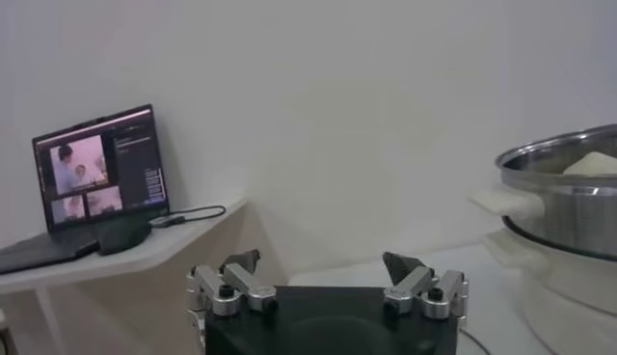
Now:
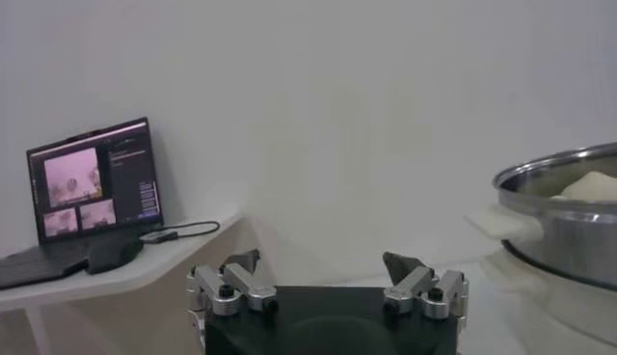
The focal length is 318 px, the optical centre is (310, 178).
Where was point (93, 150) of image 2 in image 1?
[98, 137]
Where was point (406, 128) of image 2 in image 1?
[409, 113]
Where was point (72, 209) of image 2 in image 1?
[79, 196]
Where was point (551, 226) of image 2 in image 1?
[553, 201]
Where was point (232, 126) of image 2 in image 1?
[236, 112]
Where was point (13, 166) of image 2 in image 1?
[20, 154]
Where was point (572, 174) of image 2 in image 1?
[572, 155]
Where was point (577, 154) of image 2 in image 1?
[578, 136]
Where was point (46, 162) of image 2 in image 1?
[52, 150]
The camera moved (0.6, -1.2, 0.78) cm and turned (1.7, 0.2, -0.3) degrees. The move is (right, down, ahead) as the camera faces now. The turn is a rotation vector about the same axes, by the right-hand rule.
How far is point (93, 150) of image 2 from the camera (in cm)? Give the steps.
In image 1: (98, 137)
Lens distortion: small
With the camera's turn undone = (98, 137) rotated by (-1.7, -0.2, 0.3) degrees = (97, 145)
Shift in y = 145 − 150 = -5 px, too small to triangulate
Depth ≈ 77.1 cm
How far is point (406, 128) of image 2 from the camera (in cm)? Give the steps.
In image 1: (409, 113)
Lens distortion: small
With the camera's turn undone = (409, 113) rotated by (-1.7, -0.2, 0.3) degrees = (408, 123)
Shift in y = 123 − 128 = -5 px, too small to triangulate
Depth ≈ 64.2 cm
